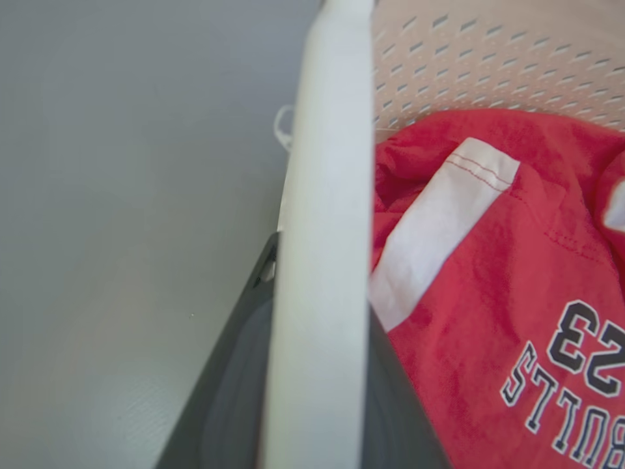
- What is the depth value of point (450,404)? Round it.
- 5 in.
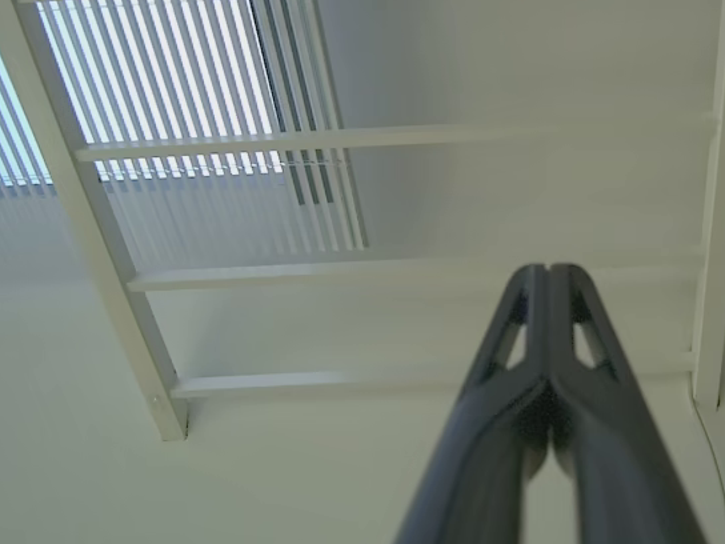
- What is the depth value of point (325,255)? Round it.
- 44 in.
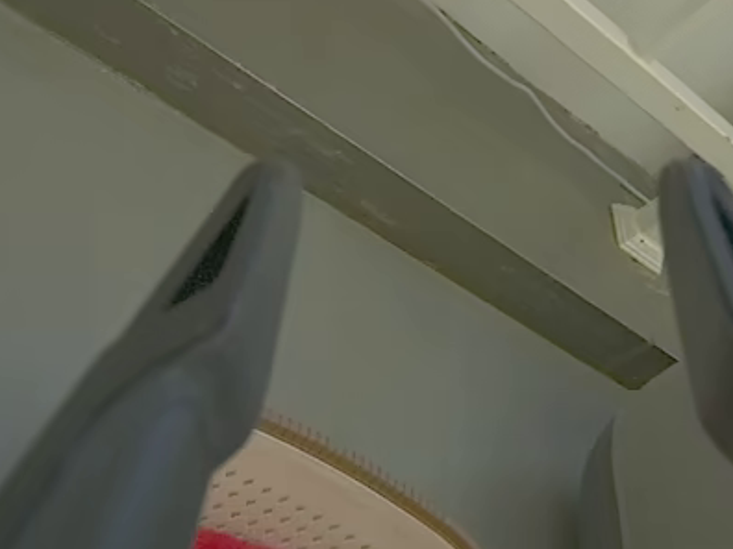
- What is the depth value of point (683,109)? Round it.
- 36 in.
